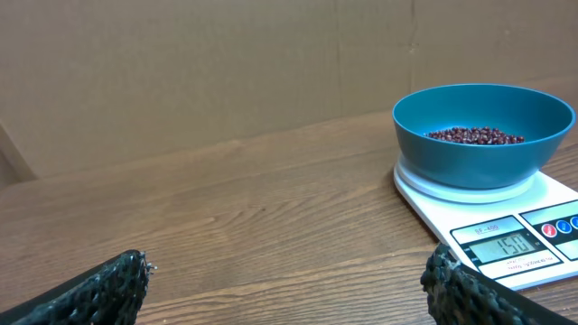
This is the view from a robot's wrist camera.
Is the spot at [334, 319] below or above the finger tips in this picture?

below

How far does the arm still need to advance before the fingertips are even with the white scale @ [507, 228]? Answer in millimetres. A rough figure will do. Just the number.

150

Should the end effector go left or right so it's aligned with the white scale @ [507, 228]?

right

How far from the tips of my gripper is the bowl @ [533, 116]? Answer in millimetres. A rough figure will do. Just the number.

371

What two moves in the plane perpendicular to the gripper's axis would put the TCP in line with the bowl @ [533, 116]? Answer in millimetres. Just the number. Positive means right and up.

[274, -24]

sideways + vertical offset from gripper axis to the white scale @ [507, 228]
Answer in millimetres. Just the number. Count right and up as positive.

[206, -105]

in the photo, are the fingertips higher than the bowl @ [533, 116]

no

